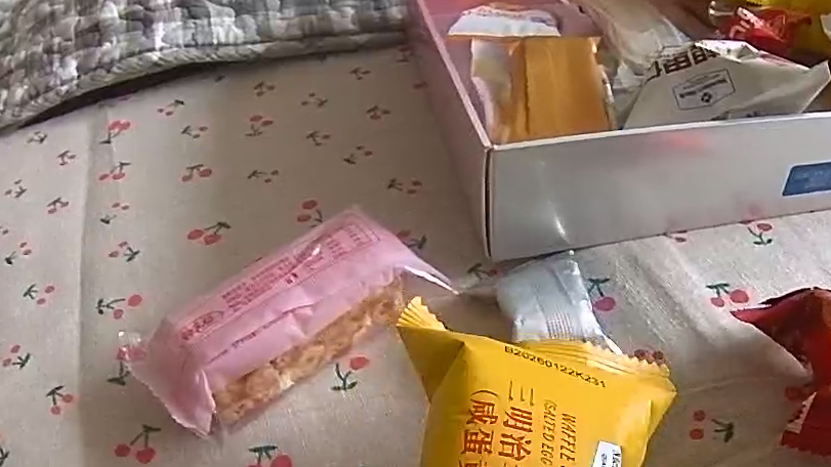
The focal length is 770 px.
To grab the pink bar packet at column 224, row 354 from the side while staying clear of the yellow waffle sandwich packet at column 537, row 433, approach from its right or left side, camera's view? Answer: Left.
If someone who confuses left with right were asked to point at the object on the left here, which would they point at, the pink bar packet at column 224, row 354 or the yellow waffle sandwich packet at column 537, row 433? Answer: The yellow waffle sandwich packet.
